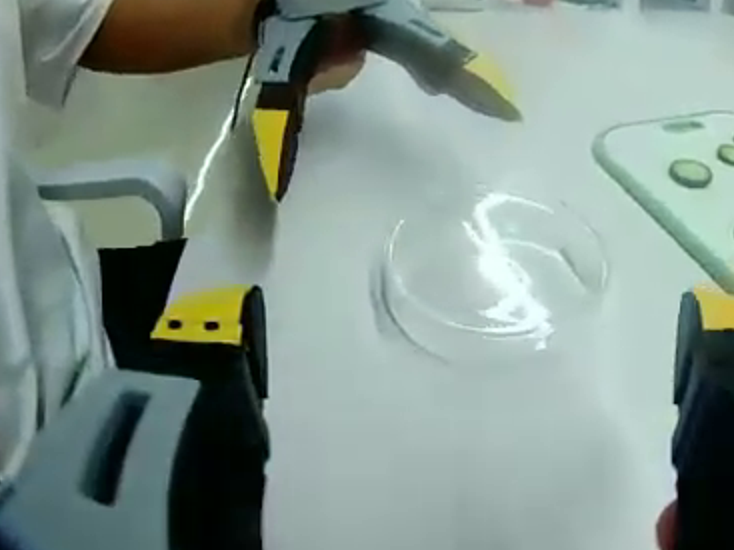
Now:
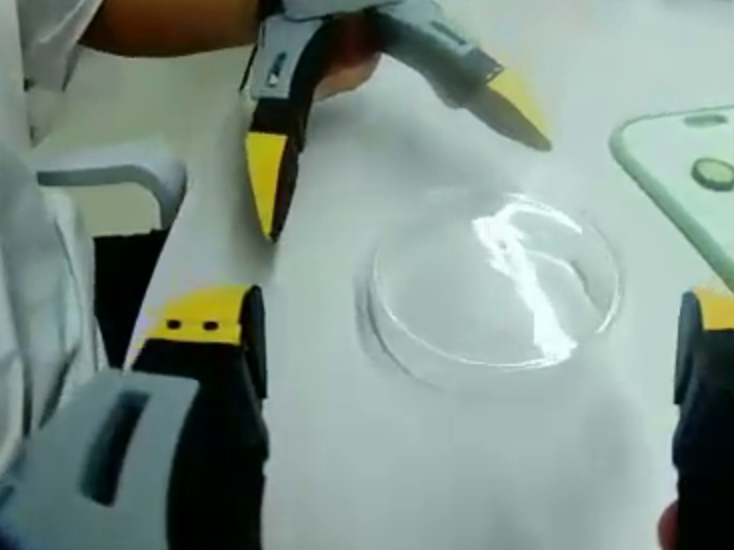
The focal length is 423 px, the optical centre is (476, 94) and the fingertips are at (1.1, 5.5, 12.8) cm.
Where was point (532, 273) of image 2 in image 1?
[525, 262]
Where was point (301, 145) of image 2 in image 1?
[299, 125]
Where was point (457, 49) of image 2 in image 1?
[435, 41]
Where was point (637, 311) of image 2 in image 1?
[622, 292]
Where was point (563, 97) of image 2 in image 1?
[544, 105]
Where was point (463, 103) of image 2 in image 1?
[440, 88]
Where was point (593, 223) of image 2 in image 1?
[579, 217]
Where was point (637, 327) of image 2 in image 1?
[623, 306]
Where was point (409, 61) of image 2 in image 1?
[392, 56]
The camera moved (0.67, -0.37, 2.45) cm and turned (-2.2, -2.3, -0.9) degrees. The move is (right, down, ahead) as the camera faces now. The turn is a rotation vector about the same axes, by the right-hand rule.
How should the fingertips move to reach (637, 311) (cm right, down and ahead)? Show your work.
Match in image 1: (622, 292)
Lens distortion: too large to triangulate
Depth ~ 15.3 cm
Right of the camera ~ 6.8 cm
Down from the camera ~ 9.2 cm
From the fingertips = (right, down, depth) - fingertips = (6.8, 9.2, 15.3) - (1.1, 5.5, 12.8) = (5.7, 3.7, 2.5) cm
Would the fingertips close on that exact spot? no
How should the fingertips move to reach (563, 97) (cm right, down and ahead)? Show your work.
Match in image 1: (544, 105)
Lens distortion: small
With the camera's turn undone = (544, 105) rotated by (2.2, 2.3, 0.9) degrees = (561, 90)
Shift in y = 90 - 97 = -7 px, too small to triangulate
Depth ~ 35.6 cm
Right of the camera = (x - centre x) * depth / focal length = (563 - 476) * 35.6 / 423 = 7.3 cm
Down from the camera = (y - centre y) * depth / focal length = (97 - 94) * 35.6 / 423 = 0.3 cm
From the fingertips = (right, down, depth) - fingertips = (7.3, 0.3, 35.6) - (1.1, 5.5, 12.8) = (6.2, -5.2, 22.8) cm
Would the fingertips close on that exact spot? no
